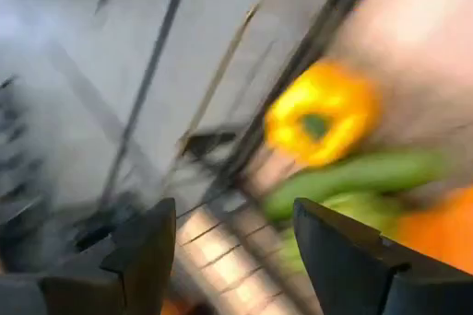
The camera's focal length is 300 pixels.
Query: Looking at the image, is the yellow pepper seen at (321,110) situated on the gripper's left or right?
Result: right
Query: Which side would I find the orange pepper seen at (455,230) on relative to my fingers, left or right?
Result: right
Query: Which way, and how far, should the hand shift sideways to be centered on the cucumber seen at (353,176) in cm?
Result: 10.4 cm to the right
Query: In the image seen by the wrist camera, must the arm shift upward or downward to aim at the yellow pepper seen at (321,110)?
Result: up
Query: Gripper frame: the orange pepper seen at (455,230)'s up/down offset from the tool axis in cm?
Result: 5.4 cm down
